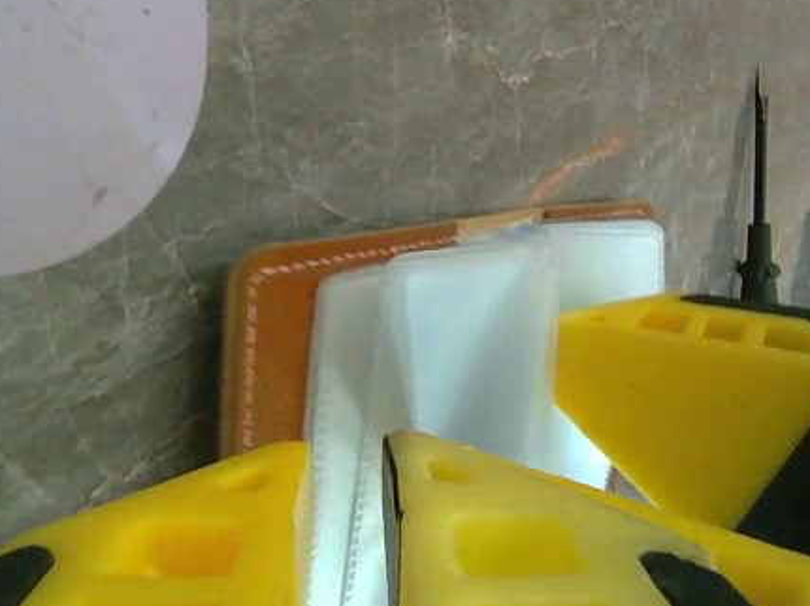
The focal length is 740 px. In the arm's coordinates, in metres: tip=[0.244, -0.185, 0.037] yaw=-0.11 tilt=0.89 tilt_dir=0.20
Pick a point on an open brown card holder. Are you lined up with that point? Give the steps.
Open brown card holder: at (262, 347)
Where the gripper would land if it went straight down: (239, 420)
Gap right in the picture ≈ 0.005 m
Gap up in the picture ≈ 0.010 m
Picture right, in the arm's axes = (cos(yaw), sin(yaw)) = (cos(-0.11), sin(-0.11)) = (0.994, -0.110)
Picture up, in the arm's axes = (-sin(yaw), cos(yaw)) = (0.110, 0.994)
Move = gap right × picture right + gap up × picture up = 0.005 × (0.994, -0.110) + 0.010 × (0.110, 0.994) = (0.006, 0.009) m
New position = tip + move = (0.244, -0.185) + (0.006, 0.009) = (0.250, -0.176) m
Distance to move = √(0.006² + 0.009²) = 0.011 m
Lined up (within 0.02 m)? 0.011 < 0.02, so yes
